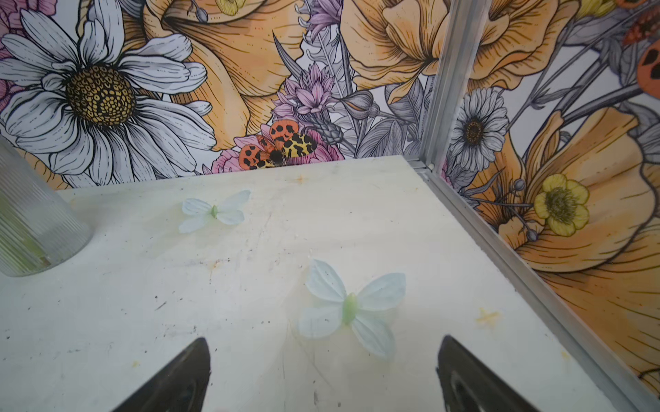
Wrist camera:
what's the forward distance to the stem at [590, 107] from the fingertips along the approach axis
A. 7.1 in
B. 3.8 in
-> A
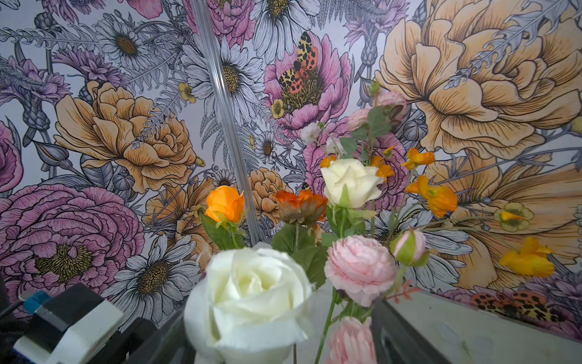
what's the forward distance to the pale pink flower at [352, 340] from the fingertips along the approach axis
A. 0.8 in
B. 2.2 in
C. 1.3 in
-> C
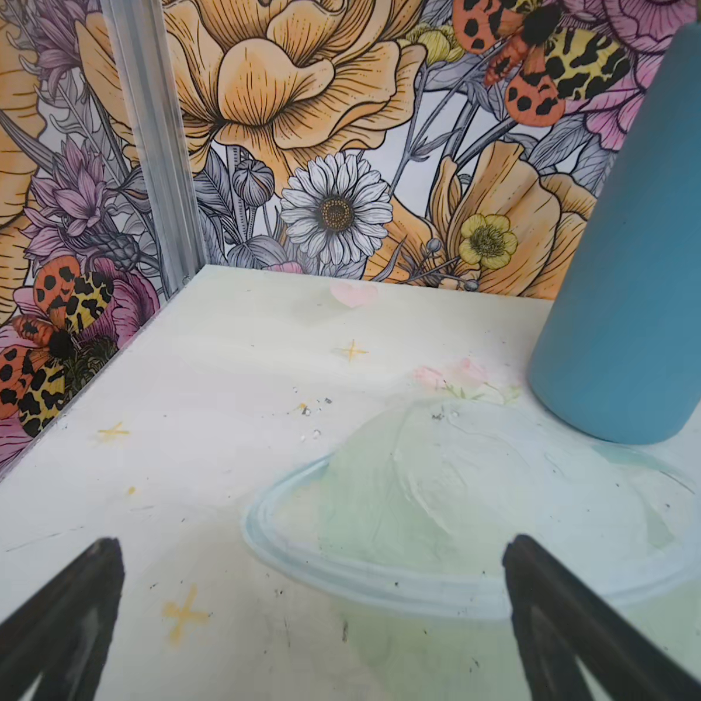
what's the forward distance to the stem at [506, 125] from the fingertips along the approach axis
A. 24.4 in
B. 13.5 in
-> B
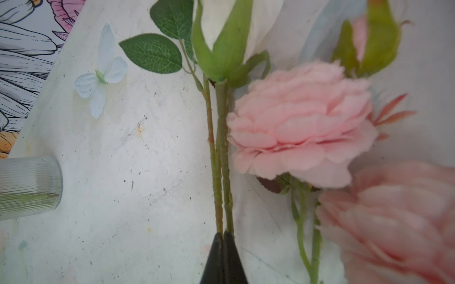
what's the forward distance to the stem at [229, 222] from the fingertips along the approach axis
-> 1.0 in.
